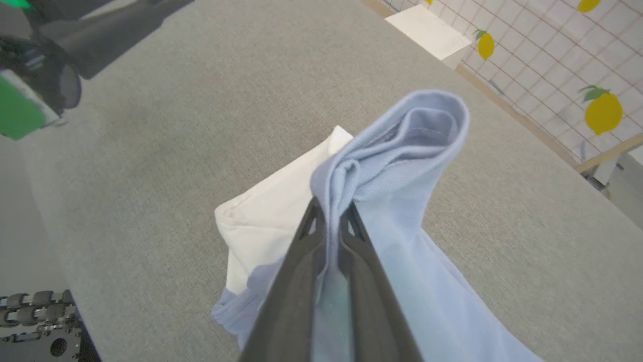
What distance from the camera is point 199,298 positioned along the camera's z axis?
20.0 centimetres

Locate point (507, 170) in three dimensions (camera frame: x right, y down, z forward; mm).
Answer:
(203, -10, 270)

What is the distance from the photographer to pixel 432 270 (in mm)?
199

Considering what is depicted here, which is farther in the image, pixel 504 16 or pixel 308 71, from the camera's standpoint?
pixel 504 16

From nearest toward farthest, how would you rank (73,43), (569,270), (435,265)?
(73,43), (435,265), (569,270)

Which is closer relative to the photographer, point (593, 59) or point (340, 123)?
point (340, 123)

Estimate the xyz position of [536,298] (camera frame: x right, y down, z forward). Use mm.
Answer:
(188, 105, 212)

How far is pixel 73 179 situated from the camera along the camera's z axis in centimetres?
23.8

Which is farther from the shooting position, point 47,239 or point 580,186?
point 580,186

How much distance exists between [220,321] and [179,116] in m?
0.205

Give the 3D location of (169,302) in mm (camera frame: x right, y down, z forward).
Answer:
(-126, 101, 199)

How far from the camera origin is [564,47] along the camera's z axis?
0.563 m

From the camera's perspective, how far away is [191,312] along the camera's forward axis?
0.196 m

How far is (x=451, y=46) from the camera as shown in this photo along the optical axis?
0.712 m

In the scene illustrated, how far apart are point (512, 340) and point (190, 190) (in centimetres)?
30.2

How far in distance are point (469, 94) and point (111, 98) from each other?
0.434 meters

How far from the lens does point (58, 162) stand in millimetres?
244

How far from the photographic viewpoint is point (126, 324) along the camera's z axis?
195 millimetres

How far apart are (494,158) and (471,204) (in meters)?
0.072

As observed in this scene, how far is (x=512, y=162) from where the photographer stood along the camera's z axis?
0.911 feet

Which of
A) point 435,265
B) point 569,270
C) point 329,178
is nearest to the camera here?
point 329,178

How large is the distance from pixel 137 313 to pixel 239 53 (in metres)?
0.292

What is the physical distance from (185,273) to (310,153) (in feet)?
0.505
